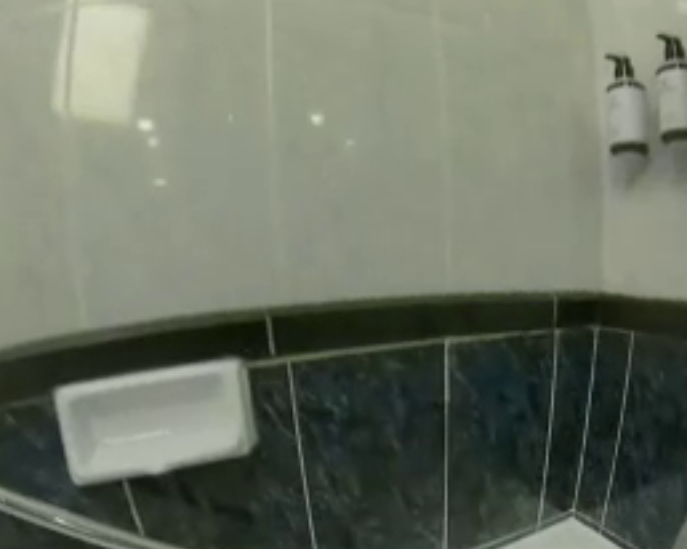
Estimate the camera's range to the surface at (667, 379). 522 mm
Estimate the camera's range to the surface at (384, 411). 539 mm
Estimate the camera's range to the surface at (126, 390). 428 mm
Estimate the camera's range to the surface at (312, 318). 512 mm
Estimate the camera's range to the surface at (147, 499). 436 mm
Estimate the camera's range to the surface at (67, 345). 421 mm
